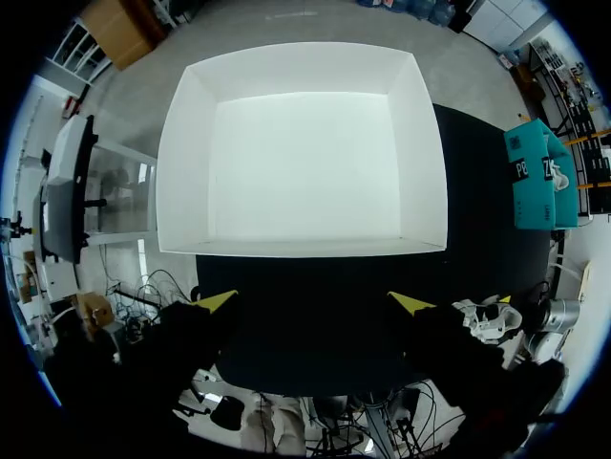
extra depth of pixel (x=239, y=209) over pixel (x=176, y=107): 13 cm
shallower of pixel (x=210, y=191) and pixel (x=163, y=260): pixel (x=210, y=191)
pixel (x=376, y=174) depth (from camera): 35 cm
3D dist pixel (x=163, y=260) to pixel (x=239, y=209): 125 cm
